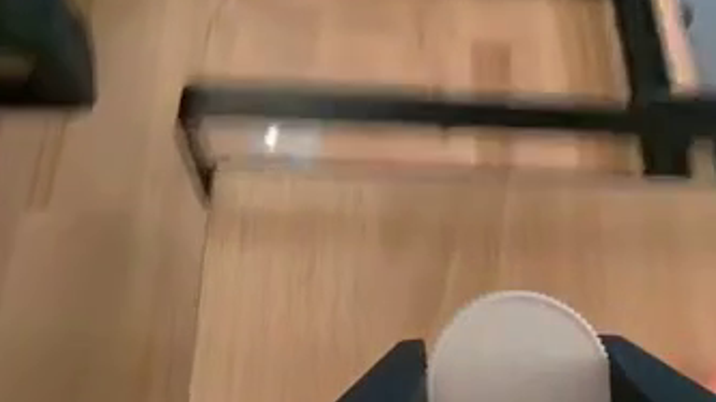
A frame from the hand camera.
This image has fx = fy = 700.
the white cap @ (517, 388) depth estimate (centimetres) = 9.0
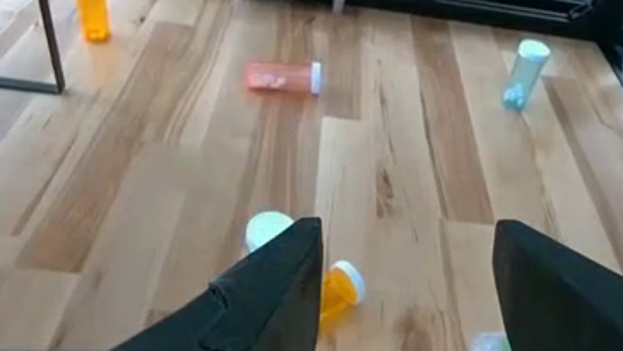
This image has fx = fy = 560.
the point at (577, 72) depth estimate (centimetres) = 56.8
